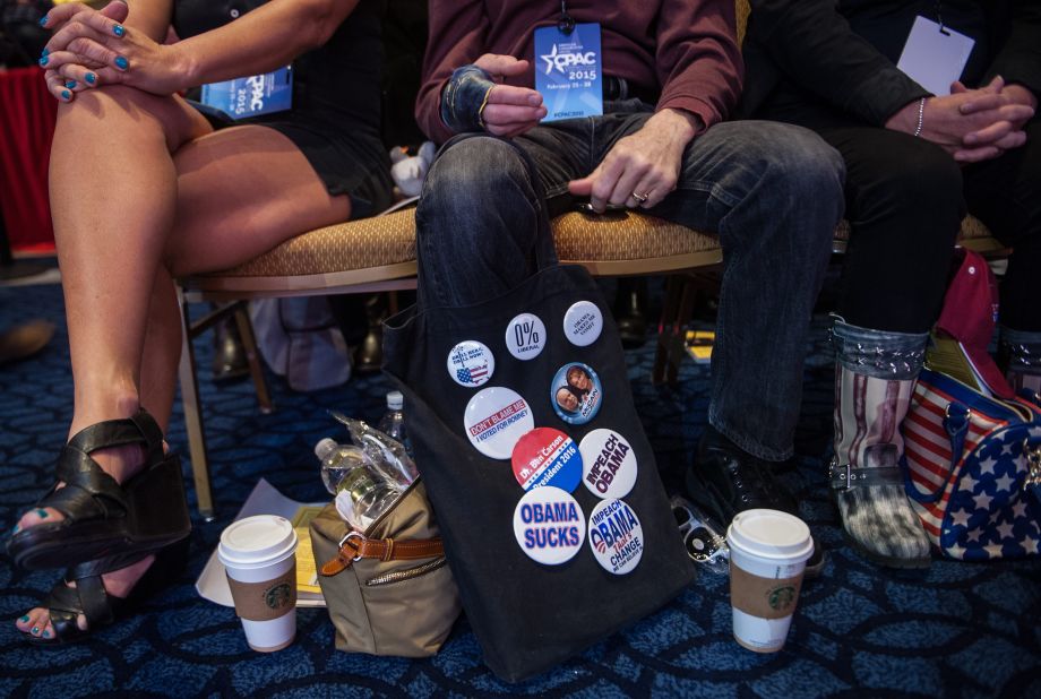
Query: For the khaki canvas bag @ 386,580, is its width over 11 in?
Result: no
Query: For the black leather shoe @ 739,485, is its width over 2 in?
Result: yes
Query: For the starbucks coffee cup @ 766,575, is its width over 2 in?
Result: yes
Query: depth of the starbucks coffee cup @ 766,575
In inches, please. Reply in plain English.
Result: That's 36 in.
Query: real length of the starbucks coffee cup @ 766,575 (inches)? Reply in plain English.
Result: That's around 6 in.
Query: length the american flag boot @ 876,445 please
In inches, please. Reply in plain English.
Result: It's 12 in long.
